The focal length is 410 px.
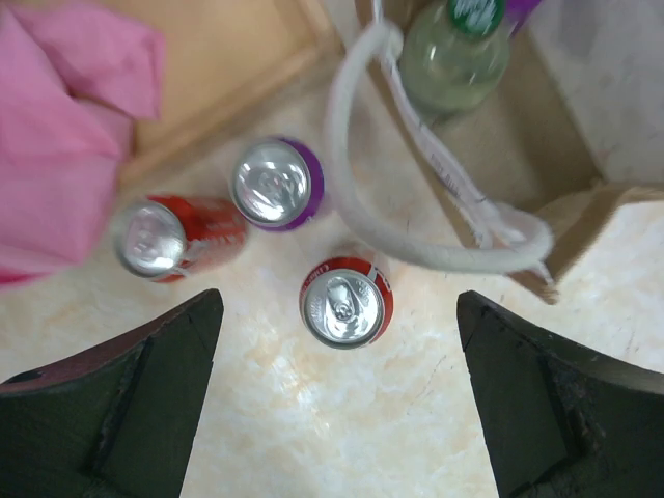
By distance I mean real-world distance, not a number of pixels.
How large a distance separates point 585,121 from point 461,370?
9.38 inches

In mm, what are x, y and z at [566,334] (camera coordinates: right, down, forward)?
(206, 76, 360)

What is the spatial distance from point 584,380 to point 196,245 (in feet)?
0.843

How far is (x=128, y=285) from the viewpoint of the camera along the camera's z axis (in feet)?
1.336

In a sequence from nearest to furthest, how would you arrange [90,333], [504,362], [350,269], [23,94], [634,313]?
1. [504,362]
2. [350,269]
3. [23,94]
4. [634,313]
5. [90,333]

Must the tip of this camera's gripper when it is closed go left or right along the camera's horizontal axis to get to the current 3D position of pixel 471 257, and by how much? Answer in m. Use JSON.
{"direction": "right", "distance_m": 0.049}

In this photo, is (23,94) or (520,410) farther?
(23,94)

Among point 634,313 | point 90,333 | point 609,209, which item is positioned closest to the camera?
point 609,209

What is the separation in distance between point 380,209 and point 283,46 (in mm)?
169

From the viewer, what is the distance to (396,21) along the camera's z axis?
30.3 centimetres

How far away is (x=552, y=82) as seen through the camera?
337mm

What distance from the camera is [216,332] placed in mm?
144

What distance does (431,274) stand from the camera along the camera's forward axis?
37.0 cm

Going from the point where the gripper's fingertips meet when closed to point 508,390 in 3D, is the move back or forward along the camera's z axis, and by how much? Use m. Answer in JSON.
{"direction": "back", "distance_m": 0.045}

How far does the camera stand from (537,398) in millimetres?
88

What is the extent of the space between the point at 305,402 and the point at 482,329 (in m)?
0.312

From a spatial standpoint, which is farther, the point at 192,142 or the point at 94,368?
the point at 192,142

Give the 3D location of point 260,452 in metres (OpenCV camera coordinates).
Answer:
(-0.078, 0.207, 0.410)

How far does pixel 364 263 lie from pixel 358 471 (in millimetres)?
241

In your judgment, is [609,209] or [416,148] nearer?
[609,209]

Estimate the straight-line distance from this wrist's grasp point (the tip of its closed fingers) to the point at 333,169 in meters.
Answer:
0.050

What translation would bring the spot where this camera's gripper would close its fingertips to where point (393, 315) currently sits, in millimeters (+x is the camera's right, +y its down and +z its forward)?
(52, 43, 229)

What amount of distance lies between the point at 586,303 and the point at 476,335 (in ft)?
0.943

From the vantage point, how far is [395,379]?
38.4 centimetres

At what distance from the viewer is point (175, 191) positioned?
391 millimetres

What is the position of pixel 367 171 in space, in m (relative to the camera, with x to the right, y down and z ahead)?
(0.028, -0.070, 0.367)

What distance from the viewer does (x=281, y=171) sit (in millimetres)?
264
